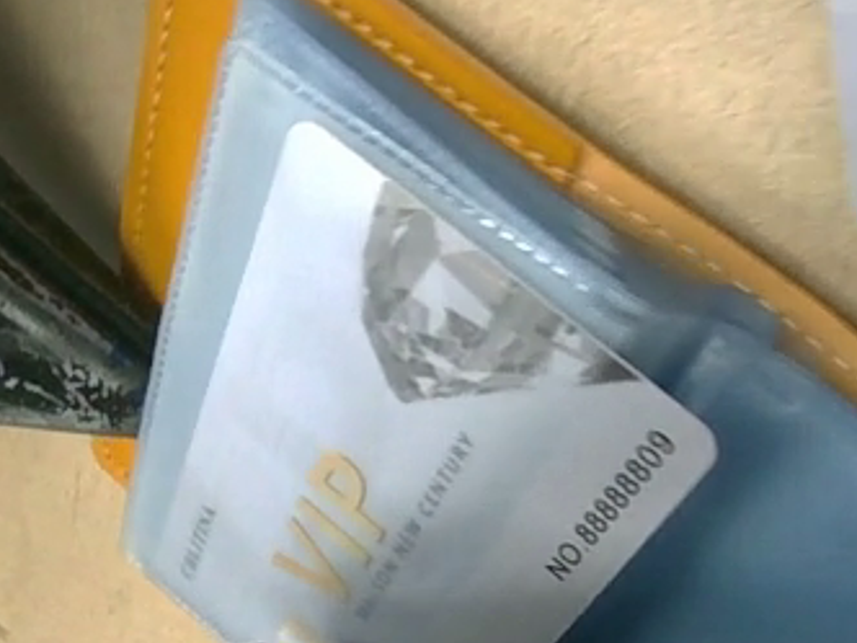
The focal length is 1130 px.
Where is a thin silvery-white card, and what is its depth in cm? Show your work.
Location: (440, 468)
Edges: (220, 343), (572, 621)
Apparent span = √((572 − 220)² + (621 − 343)²) = 449 px
Real span ≈ 5.4 cm
Distance = focal length × real span ÷ apparent span = 1130 × 5.4 ÷ 449 = 13.6 cm
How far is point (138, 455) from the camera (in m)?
0.161
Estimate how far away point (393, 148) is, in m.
0.112
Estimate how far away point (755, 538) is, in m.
0.113
